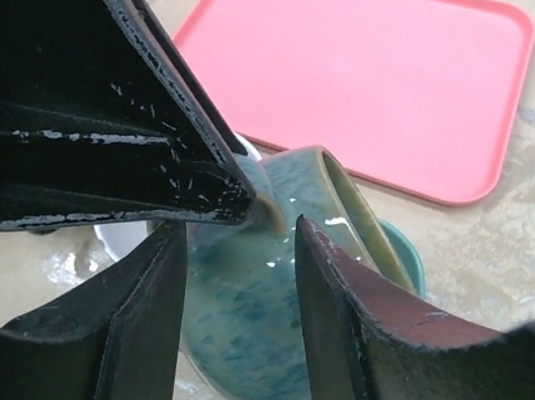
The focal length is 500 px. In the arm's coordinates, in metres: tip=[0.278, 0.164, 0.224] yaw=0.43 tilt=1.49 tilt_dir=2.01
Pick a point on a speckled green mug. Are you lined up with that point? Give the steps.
Speckled green mug: at (242, 335)
Going straight down, the gripper lands at: (240, 229)
Error right in the image ~ -0.004 m
Error up in the image ~ -0.022 m
Image right, in the arm's axes = (cos(yaw), sin(yaw)) = (cos(0.43), sin(0.43)) = (0.909, 0.417)
Image up, in the arm's axes = (-sin(yaw), cos(yaw)) = (-0.417, 0.909)
Move = error right * image right + error up * image up = -0.004 * (0.909, 0.417) + (-0.022) * (-0.417, 0.909) = (0.006, -0.022) m
Goal = tip + move = (0.278, 0.164) + (0.006, -0.022) = (0.284, 0.142) m
Distance to move = sqrt(0.006**2 + (-0.022)**2) = 0.023 m
Lined up (within 0.02 m)? 0.023 >= 0.02, so no
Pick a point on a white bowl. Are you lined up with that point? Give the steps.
White bowl: at (118, 237)
Going straight down, the gripper lands at: (240, 229)
Error right in the image ~ -0.092 m
Error up in the image ~ 0.066 m
Image right, in the arm's axes = (cos(yaw), sin(yaw)) = (cos(0.43), sin(0.43)) = (0.909, 0.417)
Image up, in the arm's axes = (-sin(yaw), cos(yaw)) = (-0.417, 0.909)
Move = error right * image right + error up * image up = -0.092 * (0.909, 0.417) + 0.066 * (-0.417, 0.909) = (-0.111, 0.022) m
Goal = tip + move = (0.278, 0.164) + (-0.111, 0.022) = (0.167, 0.186) m
Distance to move = sqrt((-0.111)**2 + 0.022**2) = 0.113 m
Lined up (within 0.02 m)? 0.113 >= 0.02, so no
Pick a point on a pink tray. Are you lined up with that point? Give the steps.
Pink tray: at (399, 74)
Going straight down, the gripper lands at: (240, 229)
Error right in the image ~ 0.111 m
Error up in the image ~ 0.245 m
Image right, in the arm's axes = (cos(yaw), sin(yaw)) = (cos(0.43), sin(0.43)) = (0.909, 0.417)
Image up, in the arm's axes = (-sin(yaw), cos(yaw)) = (-0.417, 0.909)
Move = error right * image right + error up * image up = 0.111 * (0.909, 0.417) + 0.245 * (-0.417, 0.909) = (-0.001, 0.269) m
Goal = tip + move = (0.278, 0.164) + (-0.001, 0.269) = (0.277, 0.433) m
Distance to move = sqrt((-0.001)**2 + 0.269**2) = 0.269 m
Lined up (within 0.02 m)? 0.269 >= 0.02, so no
